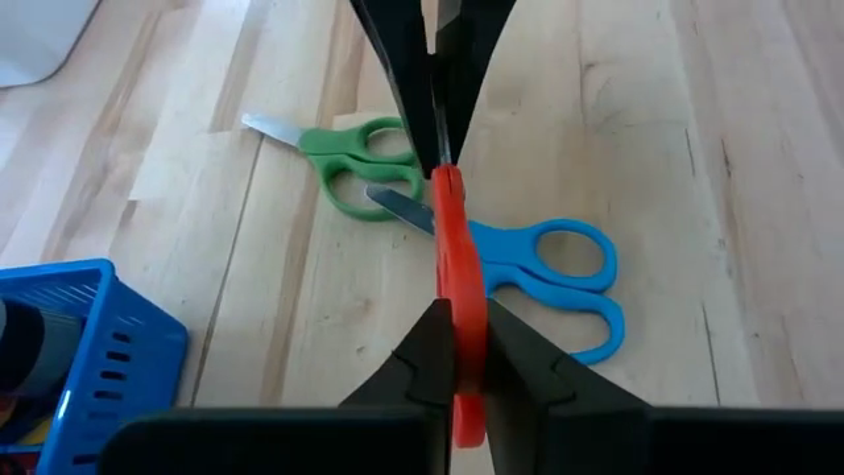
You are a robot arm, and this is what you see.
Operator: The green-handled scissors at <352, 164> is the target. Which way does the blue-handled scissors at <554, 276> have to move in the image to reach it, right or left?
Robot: left
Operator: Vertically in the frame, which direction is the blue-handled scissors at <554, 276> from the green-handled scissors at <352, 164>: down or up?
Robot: down
